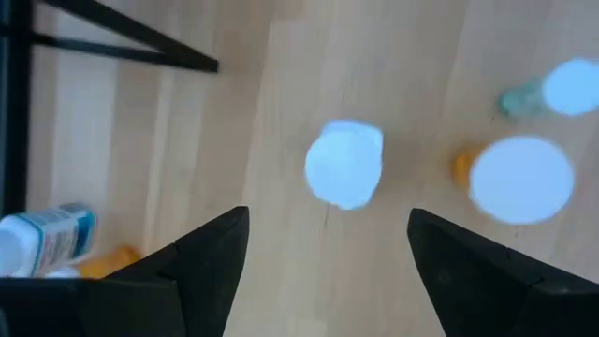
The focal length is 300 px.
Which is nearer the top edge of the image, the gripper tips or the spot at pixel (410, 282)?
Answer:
The gripper tips
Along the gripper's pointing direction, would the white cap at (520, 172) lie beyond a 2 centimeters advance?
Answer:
Yes
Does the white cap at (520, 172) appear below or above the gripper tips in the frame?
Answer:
Above
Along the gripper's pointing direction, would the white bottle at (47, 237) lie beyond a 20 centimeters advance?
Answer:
No
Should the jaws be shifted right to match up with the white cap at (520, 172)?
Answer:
Yes
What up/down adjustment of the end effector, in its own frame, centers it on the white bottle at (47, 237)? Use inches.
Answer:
Down: 3.3 inches
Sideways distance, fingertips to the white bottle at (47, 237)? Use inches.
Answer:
Left: 8.9 inches
